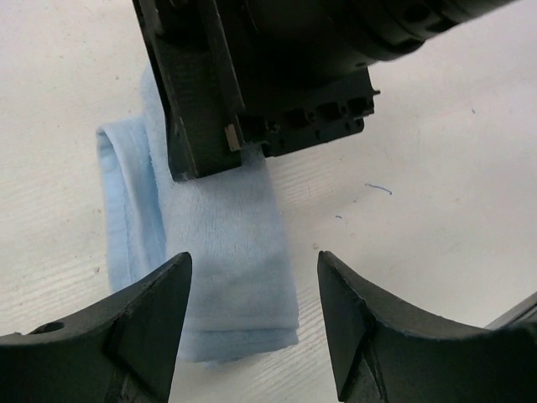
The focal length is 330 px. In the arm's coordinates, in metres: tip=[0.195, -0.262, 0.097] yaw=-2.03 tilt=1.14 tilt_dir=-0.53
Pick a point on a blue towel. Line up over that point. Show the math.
Blue towel: at (222, 217)
Where the gripper would land: (240, 268)
Gap right in the picture ≈ -0.011 m
Gap up in the picture ≈ 0.026 m
Picture right, in the arm's axes = (cos(yaw), sin(yaw)) = (cos(-2.03), sin(-2.03)) = (-0.443, -0.896)
Picture up, in the arm's axes = (-sin(yaw), cos(yaw)) = (0.896, -0.443)
Move = gap right × picture right + gap up × picture up = -0.011 × (-0.443, -0.896) + 0.026 × (0.896, -0.443) = (0.028, -0.002) m
Target = tip + move = (0.195, -0.262) + (0.028, -0.002) = (0.223, -0.264) m
Length of the move = √(0.028² + (-0.002)²) = 0.028 m
Lined up before moving (within 0.02 m)? 0.028 ≥ 0.02, so no
